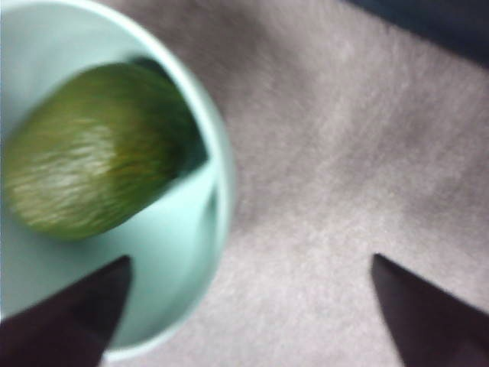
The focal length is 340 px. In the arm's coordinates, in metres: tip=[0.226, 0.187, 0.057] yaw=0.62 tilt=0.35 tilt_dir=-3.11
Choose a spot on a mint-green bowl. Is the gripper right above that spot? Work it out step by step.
Mint-green bowl: pixel (53, 38)
Spot straight below the gripper: (274, 235)
Error right in the image ≈ -0.071 m
Error up in the image ≈ 0.078 m
Image right, in the arm's axes = (cos(yaw), sin(yaw)) = (cos(0.62), sin(0.62)) = (0.814, 0.581)
Image up, in the arm's axes = (-sin(yaw), cos(yaw)) = (-0.581, 0.814)
Move = error right × image right + error up × image up = -0.071 × (0.814, 0.581) + 0.078 × (-0.581, 0.814) = (-0.103, 0.022) m
Goal = tip + move = (0.226, 0.187) + (-0.103, 0.022) = (0.123, 0.209) m
Distance to move = √((-0.103)² + 0.022²) = 0.105 m
Lined up (within 0.02 m)? 0.105 ≥ 0.02, so no
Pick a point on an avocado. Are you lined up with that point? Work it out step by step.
Avocado: pixel (95, 153)
Spot straight below the gripper: (274, 235)
Error right in the image ≈ -0.049 m
Error up in the image ≈ 0.040 m
Image right, in the arm's axes = (cos(yaw), sin(yaw)) = (cos(0.62), sin(0.62)) = (0.814, 0.581)
Image up, in the arm's axes = (-sin(yaw), cos(yaw)) = (-0.581, 0.814)
Move = error right × image right + error up × image up = -0.049 × (0.814, 0.581) + 0.040 × (-0.581, 0.814) = (-0.063, 0.004) m
Goal = tip + move = (0.226, 0.187) + (-0.063, 0.004) = (0.163, 0.191) m
Distance to move = √((-0.063)² + 0.004²) = 0.063 m
Lined up (within 0.02 m)? 0.063 ≥ 0.02, so no
